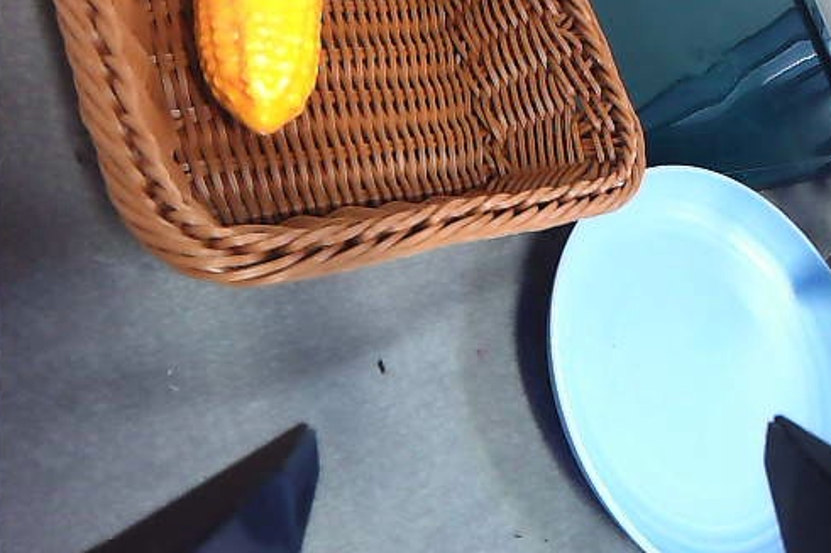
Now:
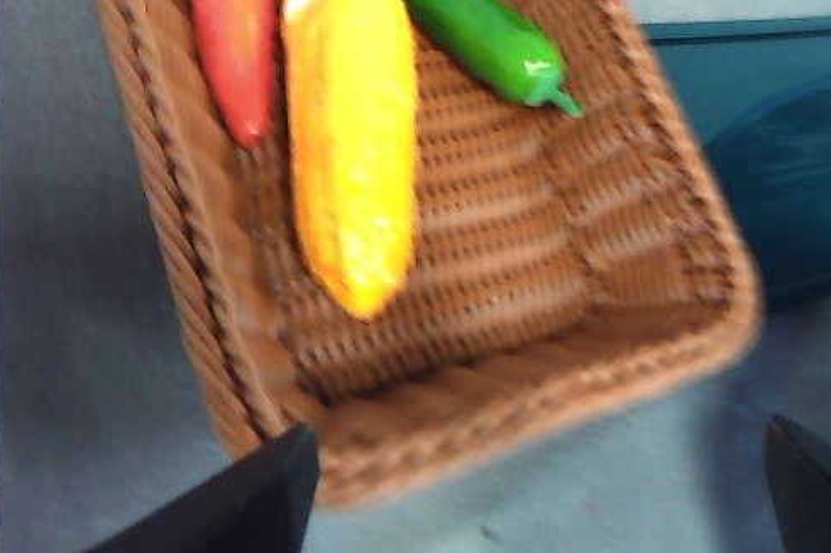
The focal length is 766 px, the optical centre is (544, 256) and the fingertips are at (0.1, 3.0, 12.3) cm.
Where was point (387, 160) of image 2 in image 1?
out of view
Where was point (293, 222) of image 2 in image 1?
[196, 40]
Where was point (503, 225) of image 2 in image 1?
[410, 87]
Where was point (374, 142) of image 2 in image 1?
out of view
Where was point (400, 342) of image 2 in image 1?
[302, 180]
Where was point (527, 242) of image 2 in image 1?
[433, 106]
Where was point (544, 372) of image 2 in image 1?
[449, 199]
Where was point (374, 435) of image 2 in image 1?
[276, 230]
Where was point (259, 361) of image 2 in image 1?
[158, 138]
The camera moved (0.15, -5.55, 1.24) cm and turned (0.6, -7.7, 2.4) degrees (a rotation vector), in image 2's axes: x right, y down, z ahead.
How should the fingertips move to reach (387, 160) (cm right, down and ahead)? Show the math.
Same point in image 1: out of view, so can't triangulate
Depth ≈ 26.3 cm
Right of the camera = (x - centre x) * depth / focal length = (387 - 544) * 26.3 / 766 = -5.4 cm
Down from the camera = (y - centre y) * depth / focal length = (160 - 256) * 26.3 / 766 = -3.3 cm
Offset = (right, down, depth) - fingertips = (-5.4, -3.3, 26.3) - (0.1, 3.0, 12.3) = (-5.5, -6.3, 14.0) cm
Between the fingers? no
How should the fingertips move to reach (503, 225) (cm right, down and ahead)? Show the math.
Same point in image 1: (410, 87)
Lens distortion: small
Without the rotation = (410, 87) rotated by (-0.6, 7.7, -2.4) degrees = (508, 101)
Disparity in y = 101 - 225 = -124 px
Pixels from centre = 101 - 256 = -155 px
Depth = (focal length * move down - pixels from centre * move ahead) / disparity = (766 * (-5.55) - (-155) * 1.24) / (-124) = (-4251.3 - (-192.2)) / (-124) = -4059.1 / (-124) = 32.7 cm
Right of the camera = (x - centre x) * depth / focal length = (503 - 544) * 32.7 / 766 = -1.8 cm
Down from the camera = (y - centre y) * depth / focal length = (225 - 256) * 32.7 / 766 = -1.3 cm
Offset = (right, down, depth) - fingertips = (-1.8, -1.3, 32.7) - (0.1, 3.0, 12.3) = (-1.9, -4.3, 20.4) cm
Between the fingers? no
